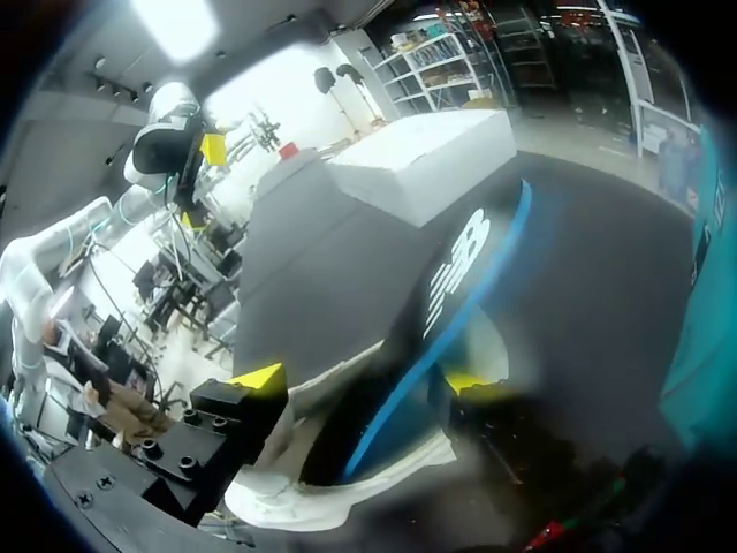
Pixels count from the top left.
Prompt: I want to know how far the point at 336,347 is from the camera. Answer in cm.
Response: Roughly 28.8cm

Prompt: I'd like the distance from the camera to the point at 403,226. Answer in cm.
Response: Roughly 38.9cm

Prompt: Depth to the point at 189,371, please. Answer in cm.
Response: Roughly 203.9cm

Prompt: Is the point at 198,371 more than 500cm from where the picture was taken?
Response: No

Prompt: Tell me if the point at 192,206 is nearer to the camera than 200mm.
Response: No

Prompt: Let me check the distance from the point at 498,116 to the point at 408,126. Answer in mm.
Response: Roughly 230mm

